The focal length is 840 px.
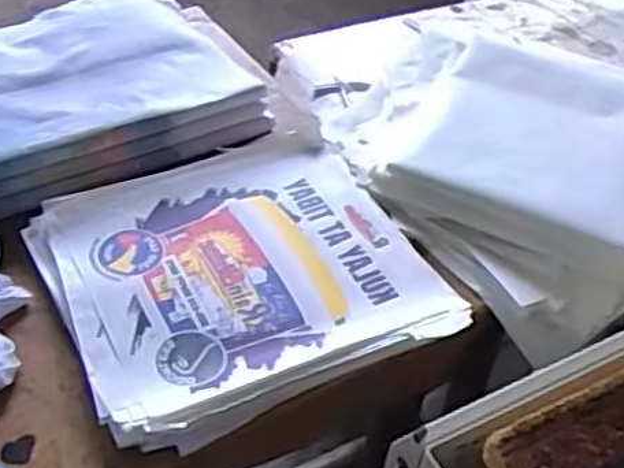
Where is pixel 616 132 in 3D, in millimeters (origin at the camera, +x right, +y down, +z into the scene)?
(407, -137, 1142)

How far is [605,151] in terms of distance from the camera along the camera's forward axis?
3.649 ft

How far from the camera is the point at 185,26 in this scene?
128.3 centimetres

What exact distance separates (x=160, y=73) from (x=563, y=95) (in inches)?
22.36

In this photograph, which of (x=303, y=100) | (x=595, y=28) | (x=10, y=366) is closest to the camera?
(x=10, y=366)

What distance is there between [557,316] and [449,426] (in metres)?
0.351

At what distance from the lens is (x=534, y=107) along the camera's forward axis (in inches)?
45.97

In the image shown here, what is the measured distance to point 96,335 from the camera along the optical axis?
0.873 m

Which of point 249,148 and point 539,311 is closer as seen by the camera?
point 539,311

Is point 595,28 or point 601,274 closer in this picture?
point 601,274

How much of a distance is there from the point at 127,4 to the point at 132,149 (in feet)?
1.024

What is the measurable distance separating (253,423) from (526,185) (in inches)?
18.18

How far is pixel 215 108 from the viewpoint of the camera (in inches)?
44.75

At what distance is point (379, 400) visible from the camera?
997mm

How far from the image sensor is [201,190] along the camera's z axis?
41.23 inches

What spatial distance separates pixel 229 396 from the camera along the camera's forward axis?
0.825 meters

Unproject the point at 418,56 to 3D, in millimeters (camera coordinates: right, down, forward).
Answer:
(160, -269, 1269)

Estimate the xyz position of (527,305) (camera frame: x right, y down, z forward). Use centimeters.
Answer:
(24.7, 8.2, 98.2)

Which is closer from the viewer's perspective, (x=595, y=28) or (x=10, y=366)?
(x=10, y=366)

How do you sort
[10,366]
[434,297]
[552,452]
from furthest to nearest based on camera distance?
[434,297] > [10,366] > [552,452]

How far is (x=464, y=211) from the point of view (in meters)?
1.050

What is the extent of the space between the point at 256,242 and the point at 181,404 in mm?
247

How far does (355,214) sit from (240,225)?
0.145 meters
